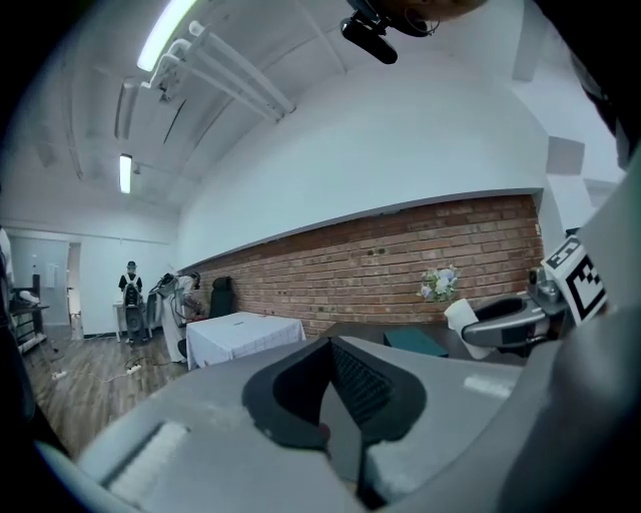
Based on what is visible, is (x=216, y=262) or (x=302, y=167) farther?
(x=216, y=262)

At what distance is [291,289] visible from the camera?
3.780ft

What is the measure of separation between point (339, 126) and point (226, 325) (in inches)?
65.26

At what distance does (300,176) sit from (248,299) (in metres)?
1.23

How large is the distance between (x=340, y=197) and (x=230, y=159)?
181.9cm

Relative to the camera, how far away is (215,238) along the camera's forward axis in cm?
160.5

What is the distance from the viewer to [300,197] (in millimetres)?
995

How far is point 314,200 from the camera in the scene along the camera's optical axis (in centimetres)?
93.7

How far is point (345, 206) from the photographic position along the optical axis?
83.5 centimetres

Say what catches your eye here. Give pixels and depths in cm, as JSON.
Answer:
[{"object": "box", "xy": [415, 343], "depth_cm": 42.5}]

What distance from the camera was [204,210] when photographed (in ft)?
6.18

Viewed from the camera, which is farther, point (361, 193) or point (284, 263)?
point (284, 263)

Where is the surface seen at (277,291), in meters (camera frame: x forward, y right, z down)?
(1.224, -0.381, 0.272)

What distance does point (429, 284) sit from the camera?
721mm

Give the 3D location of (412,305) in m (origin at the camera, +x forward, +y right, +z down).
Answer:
(0.756, 0.496, 0.259)

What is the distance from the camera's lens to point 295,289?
1.14 metres

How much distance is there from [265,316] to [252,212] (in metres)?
0.92

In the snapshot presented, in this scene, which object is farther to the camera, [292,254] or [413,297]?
[292,254]
